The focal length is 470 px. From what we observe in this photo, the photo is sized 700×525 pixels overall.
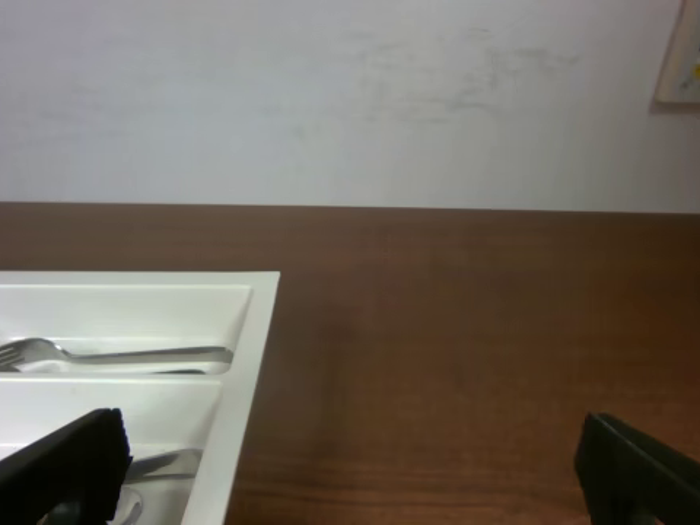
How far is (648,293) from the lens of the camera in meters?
0.45

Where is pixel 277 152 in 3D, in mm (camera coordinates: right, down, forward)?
(-90, -138, 592)

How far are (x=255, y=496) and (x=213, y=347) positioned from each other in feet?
0.42

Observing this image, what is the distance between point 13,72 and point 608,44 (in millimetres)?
684

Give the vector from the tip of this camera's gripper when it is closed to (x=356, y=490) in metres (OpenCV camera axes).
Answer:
(0.005, 0.097, 0.177)

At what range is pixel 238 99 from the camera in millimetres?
561

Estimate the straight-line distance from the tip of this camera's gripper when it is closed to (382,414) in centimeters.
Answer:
23.6

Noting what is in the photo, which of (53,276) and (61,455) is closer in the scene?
(61,455)

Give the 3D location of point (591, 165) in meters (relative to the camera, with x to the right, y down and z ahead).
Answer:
(0.299, -0.120, 0.583)

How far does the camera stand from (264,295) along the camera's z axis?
0.35 m

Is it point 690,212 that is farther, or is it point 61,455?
point 690,212

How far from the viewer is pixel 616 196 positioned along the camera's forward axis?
601 mm

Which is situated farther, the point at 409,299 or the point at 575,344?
the point at 409,299

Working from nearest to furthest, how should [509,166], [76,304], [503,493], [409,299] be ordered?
[503,493]
[76,304]
[409,299]
[509,166]

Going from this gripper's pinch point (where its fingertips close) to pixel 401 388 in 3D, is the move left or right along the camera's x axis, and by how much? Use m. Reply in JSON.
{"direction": "right", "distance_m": 0.038}

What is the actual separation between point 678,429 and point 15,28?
0.74 meters

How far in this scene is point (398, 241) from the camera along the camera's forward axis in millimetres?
538

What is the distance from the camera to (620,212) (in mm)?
610

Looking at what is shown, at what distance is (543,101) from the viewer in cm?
54.8

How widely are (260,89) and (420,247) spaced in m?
0.26

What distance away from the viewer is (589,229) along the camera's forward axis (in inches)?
22.34

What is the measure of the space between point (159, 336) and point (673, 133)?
0.61 metres

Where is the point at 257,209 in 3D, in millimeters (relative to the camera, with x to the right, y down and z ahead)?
(-120, -69, 615)

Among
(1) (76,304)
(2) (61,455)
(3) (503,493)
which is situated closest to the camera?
(2) (61,455)

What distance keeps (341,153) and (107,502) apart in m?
0.54

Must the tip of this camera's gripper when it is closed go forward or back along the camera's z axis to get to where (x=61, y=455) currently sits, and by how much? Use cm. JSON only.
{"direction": "back", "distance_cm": 2.0}

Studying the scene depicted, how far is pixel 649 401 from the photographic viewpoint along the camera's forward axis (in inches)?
12.97
